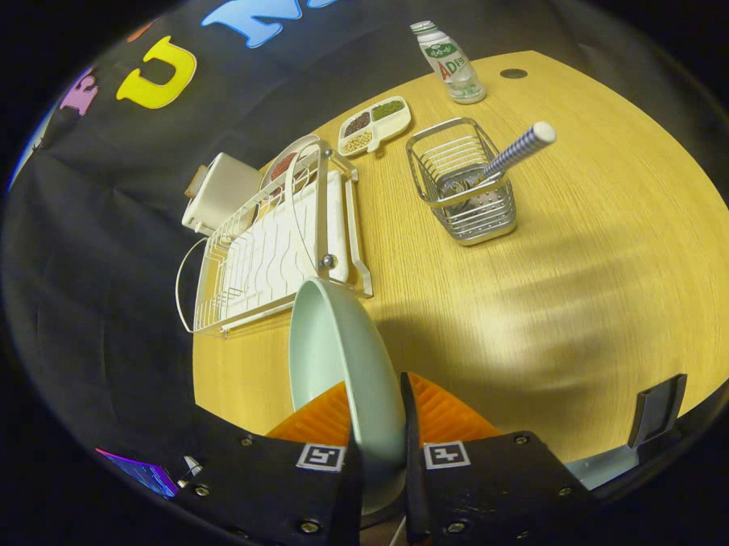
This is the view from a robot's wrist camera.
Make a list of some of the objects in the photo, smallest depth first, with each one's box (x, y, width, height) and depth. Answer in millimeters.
- white divided plate: [337, 96, 75, 60], 400 mm
- white dish rack: [175, 141, 198, 196], 414 mm
- white divided plate: [221, 171, 129, 149], 438 mm
- white container: [182, 153, 79, 83], 511 mm

